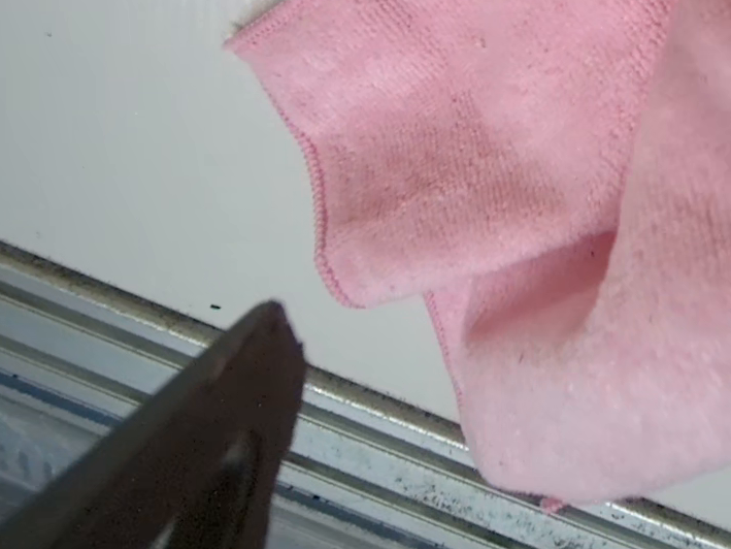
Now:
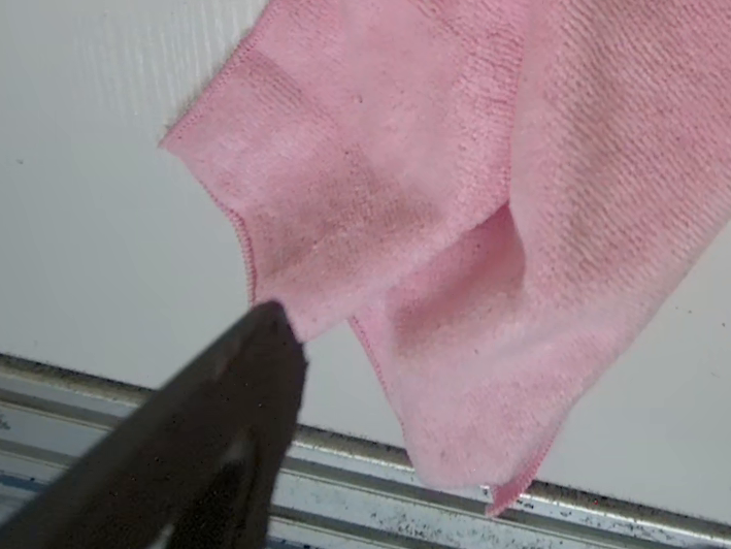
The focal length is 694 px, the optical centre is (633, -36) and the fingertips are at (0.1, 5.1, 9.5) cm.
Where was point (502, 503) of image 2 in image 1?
[557, 506]
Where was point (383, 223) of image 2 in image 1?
[491, 197]
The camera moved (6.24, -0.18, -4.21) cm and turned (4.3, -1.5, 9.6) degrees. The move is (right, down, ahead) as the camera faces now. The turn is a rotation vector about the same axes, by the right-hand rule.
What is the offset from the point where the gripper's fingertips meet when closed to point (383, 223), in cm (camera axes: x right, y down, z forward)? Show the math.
In image 1: (491, 197)
Lens distortion: small
With the camera's turn undone = (491, 197) rotated by (-4.3, 1.5, -9.6) degrees = (552, 275)
Shift in x = 552 - 383 = 169 px
Pixels from centre = 552 - 633 = -81 px
Depth = (focal length * move right - pixels from centre * move ahead) / shift = (694 * 6.24 - (-81) * (-4.21)) / 169 = (4330.56 - 341.01) / 169 = 3989.55 / 169 = 23.6 cm
Right of the camera: about -8.6 cm
Down from the camera: about 8.2 cm
Offset = (right, down, depth) - fingertips = (-8.6, 8.2, 23.6) - (0.1, 5.1, 9.5) = (-8.7, 3.1, 14.1) cm
Would the fingertips close on that exact spot? no
